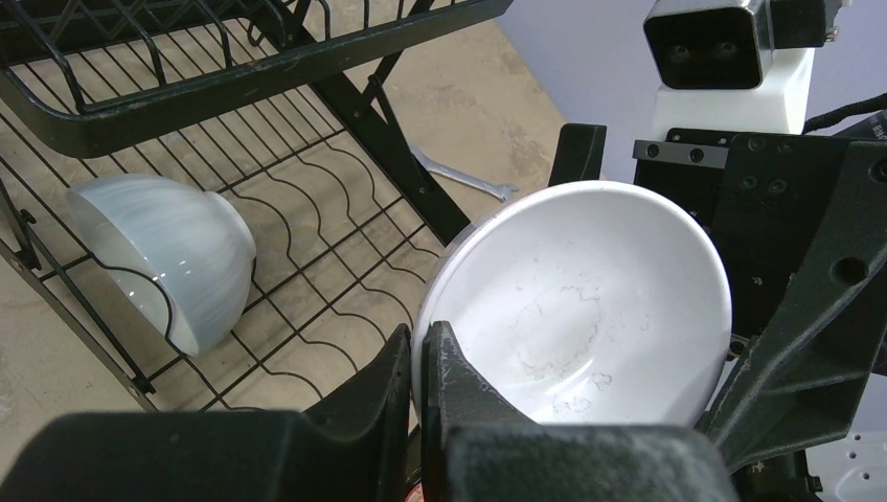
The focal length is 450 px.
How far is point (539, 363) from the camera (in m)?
0.169
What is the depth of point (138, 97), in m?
0.122
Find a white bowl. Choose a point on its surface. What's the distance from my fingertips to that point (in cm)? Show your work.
Where the fingertips would meet: pixel (426, 331), depth: about 14.8 cm
White bowl: pixel (161, 229), depth: about 23.0 cm
Ahead = object depth - fingertip depth = 23.0 - 14.8 = 8.2 cm
Right of the fingertips: about -14.1 cm
Down from the fingertips: about -3.8 cm
Total distance = sqrt(ahead^2 + right^2 + down^2) = sqrt(8.2^2 + (-14.1)^2 + (-3.8)^2) = 16.7 cm
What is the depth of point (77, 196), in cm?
23.4
